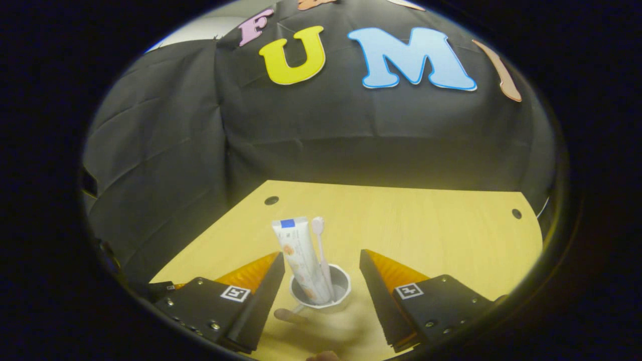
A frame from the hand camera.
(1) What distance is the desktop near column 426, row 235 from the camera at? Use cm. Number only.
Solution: 29.4
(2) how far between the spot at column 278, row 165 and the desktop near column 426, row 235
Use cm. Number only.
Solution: 61.8
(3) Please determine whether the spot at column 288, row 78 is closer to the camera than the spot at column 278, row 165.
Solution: yes
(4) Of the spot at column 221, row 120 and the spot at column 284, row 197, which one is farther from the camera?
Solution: spot at column 221, row 120
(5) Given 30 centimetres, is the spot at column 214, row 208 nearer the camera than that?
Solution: no
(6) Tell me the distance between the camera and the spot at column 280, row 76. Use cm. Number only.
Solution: 47.3
